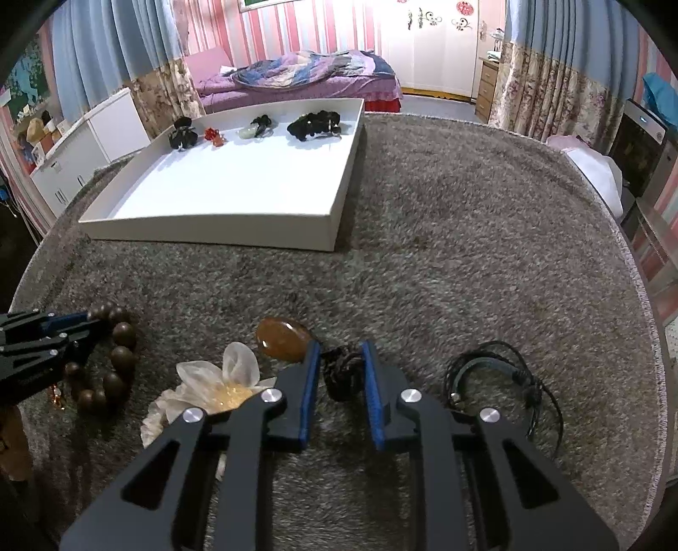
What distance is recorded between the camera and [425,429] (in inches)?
2.28

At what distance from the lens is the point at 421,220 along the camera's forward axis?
19.3 centimetres

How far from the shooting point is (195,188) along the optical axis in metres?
0.24

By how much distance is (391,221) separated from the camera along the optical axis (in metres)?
0.19

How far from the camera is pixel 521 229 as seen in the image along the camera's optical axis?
184 mm

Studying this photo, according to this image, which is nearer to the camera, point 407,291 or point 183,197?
point 407,291

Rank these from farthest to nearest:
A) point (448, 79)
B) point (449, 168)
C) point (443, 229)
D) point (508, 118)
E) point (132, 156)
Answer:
point (448, 79) → point (508, 118) → point (132, 156) → point (449, 168) → point (443, 229)

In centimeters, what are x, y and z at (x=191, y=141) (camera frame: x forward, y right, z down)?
(31.5, -22.9, -21.2)

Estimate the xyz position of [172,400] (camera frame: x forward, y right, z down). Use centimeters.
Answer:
(10.6, -8.9, 6.4)

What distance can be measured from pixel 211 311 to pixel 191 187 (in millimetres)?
174

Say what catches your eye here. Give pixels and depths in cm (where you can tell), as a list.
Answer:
- pale scrunchie (220, 384): 10.7 cm
- amber stone (282, 337): 13.1 cm
- dark braided cord knot (344, 373)

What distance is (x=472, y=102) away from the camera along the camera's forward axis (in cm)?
257.4

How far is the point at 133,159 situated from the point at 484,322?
1.518 feet

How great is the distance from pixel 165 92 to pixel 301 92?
1050 mm

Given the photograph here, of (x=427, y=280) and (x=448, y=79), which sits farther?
(x=448, y=79)

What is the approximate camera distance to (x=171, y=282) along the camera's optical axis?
0.17m

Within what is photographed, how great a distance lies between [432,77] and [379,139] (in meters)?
3.43

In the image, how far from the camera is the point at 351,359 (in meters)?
0.11
